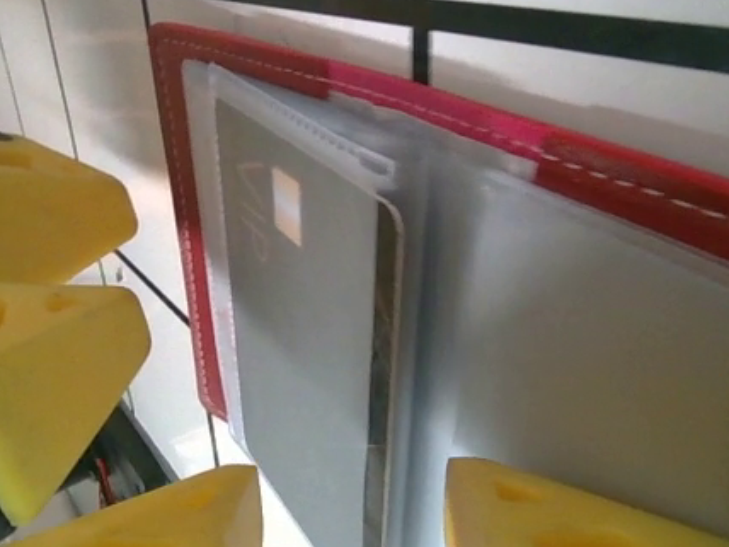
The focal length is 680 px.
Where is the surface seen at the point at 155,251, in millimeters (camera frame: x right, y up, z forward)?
(-67, 7, 213)

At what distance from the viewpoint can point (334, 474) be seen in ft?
0.398

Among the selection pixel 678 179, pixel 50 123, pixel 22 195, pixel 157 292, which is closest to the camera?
pixel 678 179

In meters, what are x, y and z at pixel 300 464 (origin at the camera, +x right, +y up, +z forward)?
(-0.013, -0.038, 0.134)

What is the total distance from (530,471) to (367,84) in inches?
2.30

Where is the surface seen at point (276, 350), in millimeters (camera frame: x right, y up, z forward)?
(-17, -15, 129)

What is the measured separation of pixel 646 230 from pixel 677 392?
17 mm

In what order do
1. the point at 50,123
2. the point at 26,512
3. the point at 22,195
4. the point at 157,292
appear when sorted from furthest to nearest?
1. the point at 50,123
2. the point at 157,292
3. the point at 22,195
4. the point at 26,512

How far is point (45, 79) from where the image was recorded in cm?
26.6

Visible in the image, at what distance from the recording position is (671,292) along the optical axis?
0.069 m

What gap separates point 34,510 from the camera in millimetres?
112

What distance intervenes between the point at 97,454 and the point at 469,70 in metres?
0.355

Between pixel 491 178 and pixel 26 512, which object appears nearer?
pixel 491 178

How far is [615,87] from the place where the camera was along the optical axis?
0.227 feet

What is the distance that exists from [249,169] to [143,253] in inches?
4.81

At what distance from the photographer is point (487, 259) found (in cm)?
8.6

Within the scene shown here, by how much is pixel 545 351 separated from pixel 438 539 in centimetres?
4.7

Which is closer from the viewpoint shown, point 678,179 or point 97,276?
point 678,179

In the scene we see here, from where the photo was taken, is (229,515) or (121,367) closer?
(229,515)

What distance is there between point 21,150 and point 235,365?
0.075 metres

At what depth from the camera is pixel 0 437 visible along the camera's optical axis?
0.337 feet

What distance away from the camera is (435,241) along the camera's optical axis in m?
0.092

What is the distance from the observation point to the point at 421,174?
88 mm
